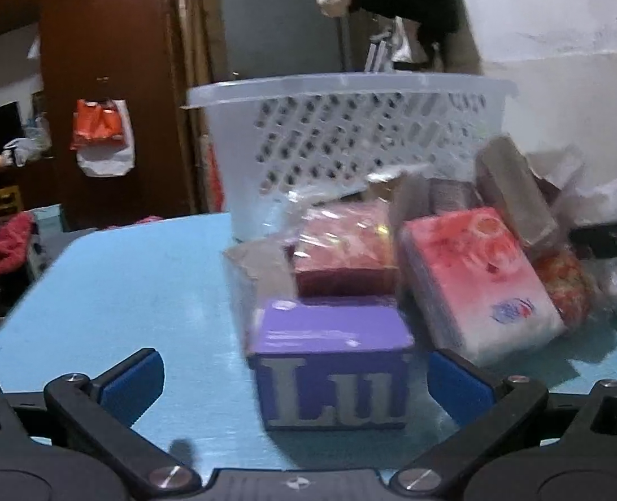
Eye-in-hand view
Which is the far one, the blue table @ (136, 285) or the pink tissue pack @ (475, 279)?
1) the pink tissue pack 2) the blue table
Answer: 2
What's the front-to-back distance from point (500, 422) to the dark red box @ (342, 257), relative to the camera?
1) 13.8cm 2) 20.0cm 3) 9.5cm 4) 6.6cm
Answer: 3
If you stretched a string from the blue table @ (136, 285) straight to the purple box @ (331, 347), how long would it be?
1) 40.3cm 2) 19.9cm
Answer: 2
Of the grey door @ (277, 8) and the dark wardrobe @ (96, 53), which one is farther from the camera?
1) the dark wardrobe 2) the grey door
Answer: 2
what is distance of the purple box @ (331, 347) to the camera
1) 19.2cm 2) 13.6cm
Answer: 2
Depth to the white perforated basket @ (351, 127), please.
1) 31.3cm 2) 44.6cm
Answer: 1
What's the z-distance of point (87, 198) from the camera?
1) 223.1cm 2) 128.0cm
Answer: 1
